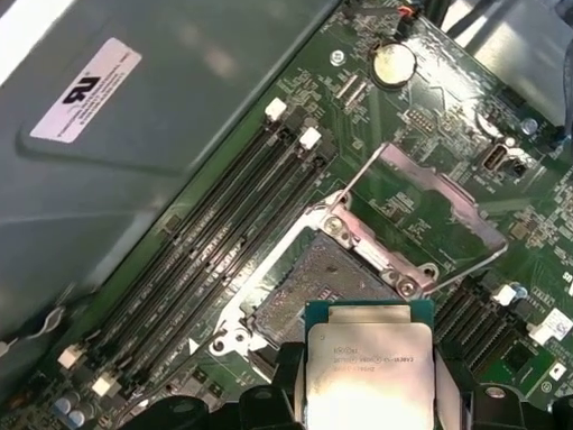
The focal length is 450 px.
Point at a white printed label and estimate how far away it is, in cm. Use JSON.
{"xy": [96, 82], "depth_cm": 10.9}
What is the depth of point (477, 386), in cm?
11.6
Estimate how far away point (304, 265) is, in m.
0.21
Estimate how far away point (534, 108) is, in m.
0.22
